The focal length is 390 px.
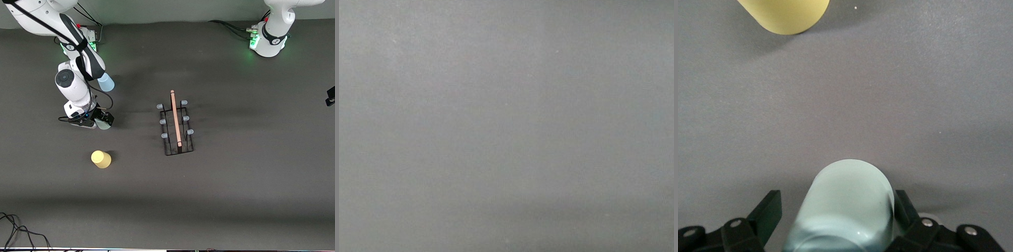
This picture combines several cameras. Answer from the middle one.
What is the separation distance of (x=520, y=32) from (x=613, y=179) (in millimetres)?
257

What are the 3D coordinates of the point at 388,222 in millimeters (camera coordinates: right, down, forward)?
(-176, 144, 575)

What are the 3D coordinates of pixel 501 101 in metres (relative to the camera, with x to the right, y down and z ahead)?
(-0.008, -0.035, 0.575)

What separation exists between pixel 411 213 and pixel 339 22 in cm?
29.1

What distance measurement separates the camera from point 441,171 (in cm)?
57.5

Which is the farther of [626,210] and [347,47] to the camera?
[626,210]

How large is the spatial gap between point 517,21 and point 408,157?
0.251m

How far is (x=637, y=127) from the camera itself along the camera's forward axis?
23.15 inches

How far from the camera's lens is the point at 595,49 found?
1.896ft

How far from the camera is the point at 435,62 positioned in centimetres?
56.6

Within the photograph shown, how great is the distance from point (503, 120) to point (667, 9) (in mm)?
286

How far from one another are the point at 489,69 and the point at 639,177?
278 mm

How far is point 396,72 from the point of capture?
0.564 m

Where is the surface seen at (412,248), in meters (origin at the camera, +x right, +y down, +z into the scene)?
(-0.142, 0.185, 0.578)

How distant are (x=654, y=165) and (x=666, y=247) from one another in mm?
132

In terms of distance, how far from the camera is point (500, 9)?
567 millimetres

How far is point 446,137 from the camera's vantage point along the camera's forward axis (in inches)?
22.56

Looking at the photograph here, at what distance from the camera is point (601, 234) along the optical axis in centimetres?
59.4

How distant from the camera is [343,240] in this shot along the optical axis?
0.572 metres
